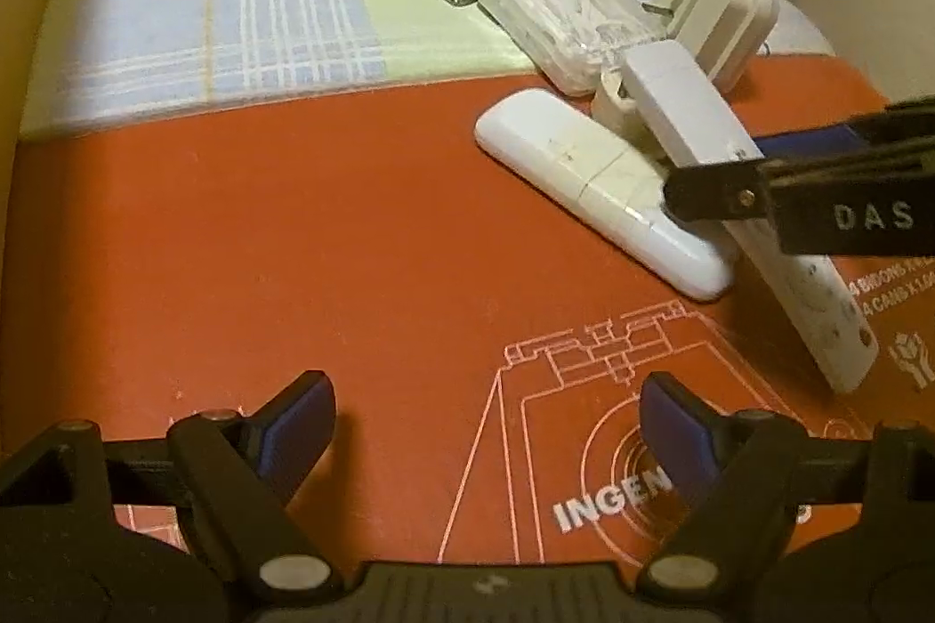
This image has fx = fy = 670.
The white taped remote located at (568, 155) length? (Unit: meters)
0.111 meters

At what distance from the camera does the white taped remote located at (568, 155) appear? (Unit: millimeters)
248 millimeters

